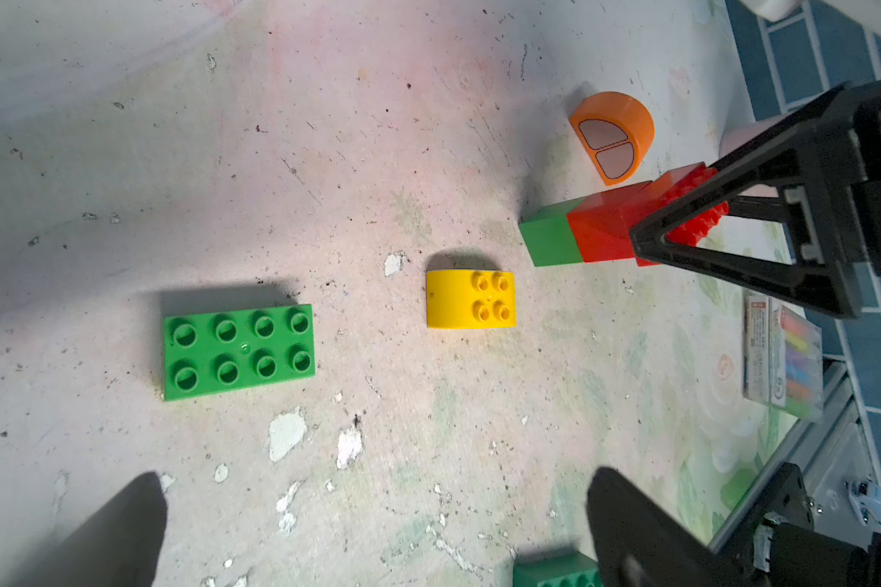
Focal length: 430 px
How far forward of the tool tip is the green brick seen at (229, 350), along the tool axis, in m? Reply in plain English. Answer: Still 0.080 meters.
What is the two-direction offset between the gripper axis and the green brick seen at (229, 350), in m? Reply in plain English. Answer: It's 0.062 meters to the left and 0.037 meters down in the gripper's frame.
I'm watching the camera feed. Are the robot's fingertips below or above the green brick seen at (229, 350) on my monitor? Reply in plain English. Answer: In the photo, the robot's fingertips are below the green brick seen at (229, 350).
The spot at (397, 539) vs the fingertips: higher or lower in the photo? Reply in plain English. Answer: In the photo, the spot at (397, 539) appears lower than the fingertips.
